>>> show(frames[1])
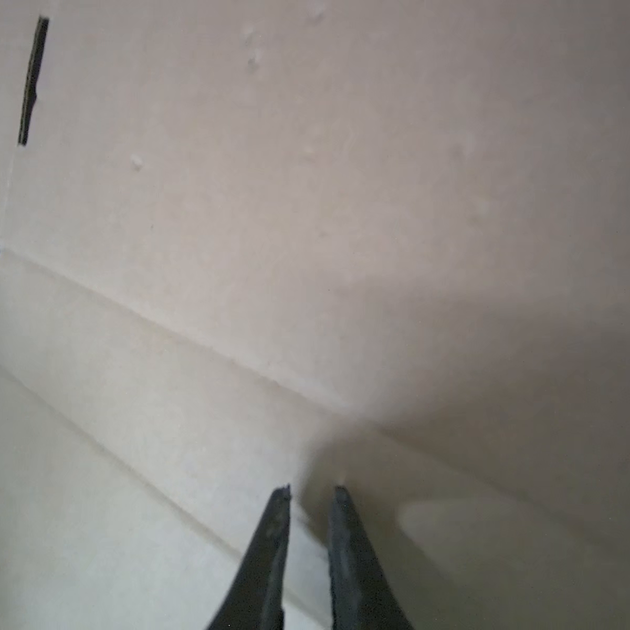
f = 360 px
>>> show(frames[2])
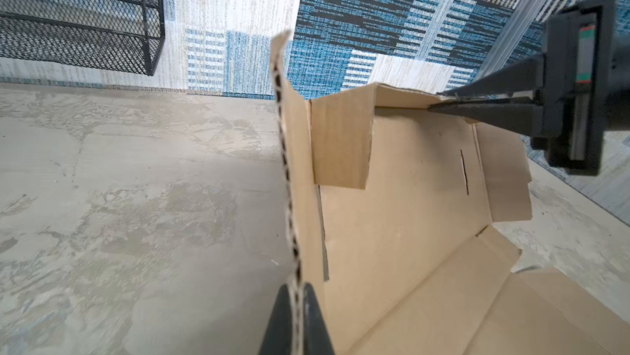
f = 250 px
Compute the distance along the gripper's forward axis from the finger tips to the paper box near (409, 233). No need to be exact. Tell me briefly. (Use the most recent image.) 9 cm.
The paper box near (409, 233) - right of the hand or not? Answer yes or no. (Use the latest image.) Yes
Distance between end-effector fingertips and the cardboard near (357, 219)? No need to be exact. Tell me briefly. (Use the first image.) My estimate: 7 cm.
